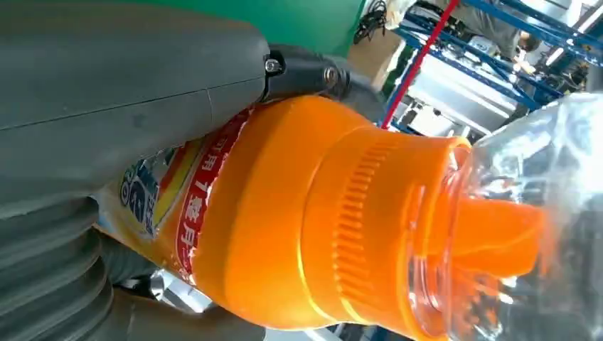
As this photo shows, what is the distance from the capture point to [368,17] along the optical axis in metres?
0.87
